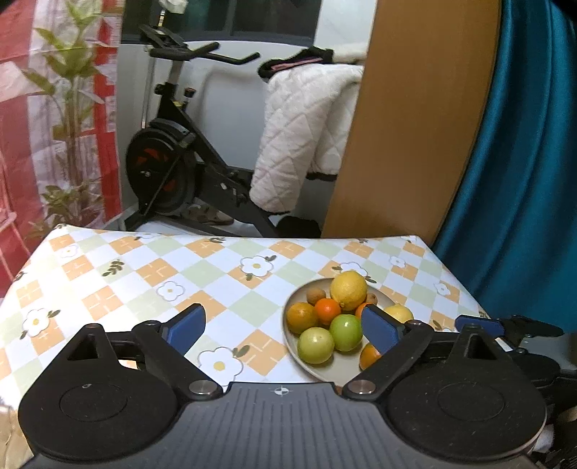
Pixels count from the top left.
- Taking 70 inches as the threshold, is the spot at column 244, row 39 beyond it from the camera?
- Nope.
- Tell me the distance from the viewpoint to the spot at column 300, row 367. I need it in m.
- 0.314 metres.
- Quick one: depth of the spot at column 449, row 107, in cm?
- 48.3 centimetres.
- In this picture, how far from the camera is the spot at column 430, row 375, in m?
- 0.057 metres.
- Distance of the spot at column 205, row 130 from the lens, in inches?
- 52.4 inches.
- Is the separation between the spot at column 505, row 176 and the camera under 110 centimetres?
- Yep.
